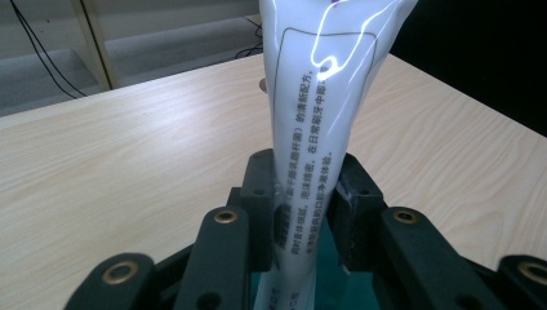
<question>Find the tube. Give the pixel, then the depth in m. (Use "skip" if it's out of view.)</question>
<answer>323,116, 0.08 m</answer>
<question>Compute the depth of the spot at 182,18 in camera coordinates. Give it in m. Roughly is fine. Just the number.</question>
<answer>1.39</answer>
